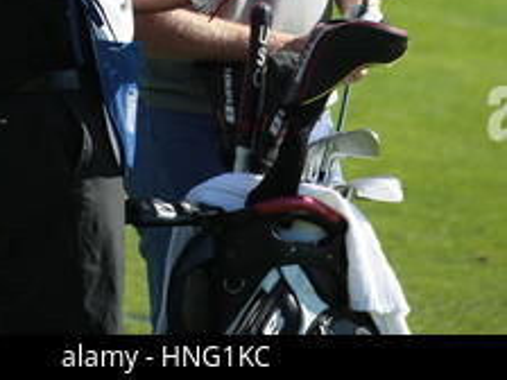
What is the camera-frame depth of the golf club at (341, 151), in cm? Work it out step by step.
Opposite edges: (307, 153), (380, 153)
Real size across the line of sight ≈ 16.9 cm
Size in the image = 380 - 307 = 73 px
Focal length ≈ 4370 px
Distance = focal length · real size / size in the image = 4370 · 16.9 / 73 = 1011.7 cm
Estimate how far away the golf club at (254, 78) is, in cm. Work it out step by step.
Opposite edges: (258, 6), (249, 171)
Real size across the line of sight ≈ 38.5 cm
Size in the image = √((258 - 249)² + (171 - 6)²) = 165 px
Distance = focal length · real size / size in the image = 4370 · 38.5 / 165 = 1019.7 cm
